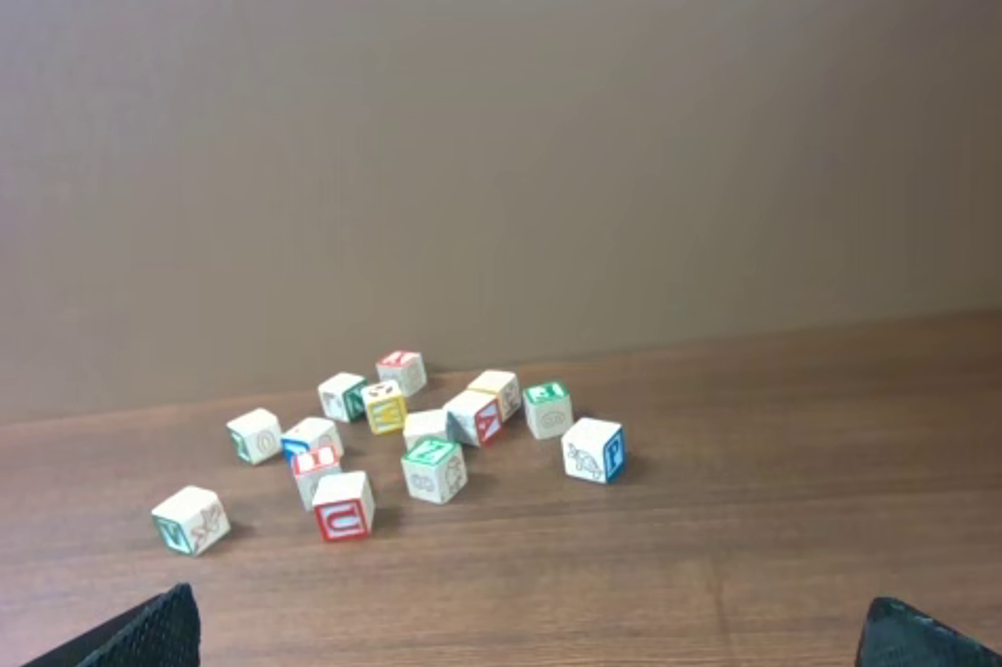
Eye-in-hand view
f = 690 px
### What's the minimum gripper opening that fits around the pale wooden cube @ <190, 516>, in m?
0.04 m

